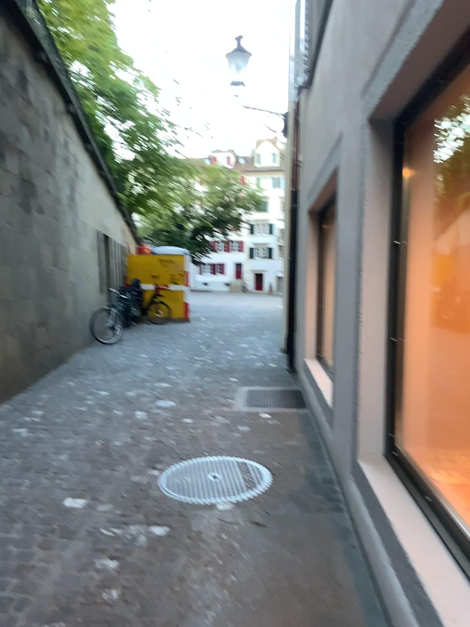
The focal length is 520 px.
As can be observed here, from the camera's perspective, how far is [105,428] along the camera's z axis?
4.36 metres

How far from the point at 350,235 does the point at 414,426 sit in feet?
3.54

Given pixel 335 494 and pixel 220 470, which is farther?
pixel 220 470

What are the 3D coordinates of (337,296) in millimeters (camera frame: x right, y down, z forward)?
(643, -64, 3225)

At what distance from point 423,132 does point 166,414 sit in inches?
133

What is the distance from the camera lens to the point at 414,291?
8.51 feet

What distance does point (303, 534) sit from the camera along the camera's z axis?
8.54ft

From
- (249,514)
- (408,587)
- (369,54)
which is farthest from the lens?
(249,514)

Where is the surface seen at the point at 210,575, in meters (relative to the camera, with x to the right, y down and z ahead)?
(-0.10, 1.16, 2.25)

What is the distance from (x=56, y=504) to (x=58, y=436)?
1.25 metres

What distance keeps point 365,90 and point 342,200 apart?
2.58 ft

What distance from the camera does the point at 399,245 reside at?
8.54 ft

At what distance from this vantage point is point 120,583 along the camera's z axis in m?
2.20

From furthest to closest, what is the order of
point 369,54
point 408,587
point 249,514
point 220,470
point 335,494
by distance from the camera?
1. point 220,470
2. point 335,494
3. point 249,514
4. point 369,54
5. point 408,587

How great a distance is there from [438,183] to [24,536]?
2676 mm

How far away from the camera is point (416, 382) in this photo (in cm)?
262

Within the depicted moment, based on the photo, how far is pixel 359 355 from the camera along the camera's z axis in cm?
268

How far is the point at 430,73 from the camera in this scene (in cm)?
209

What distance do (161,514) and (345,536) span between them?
983mm

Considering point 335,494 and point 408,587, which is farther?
point 335,494

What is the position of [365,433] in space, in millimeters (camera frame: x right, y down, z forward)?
(672, 652, 2678)

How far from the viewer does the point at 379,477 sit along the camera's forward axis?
7.98 feet
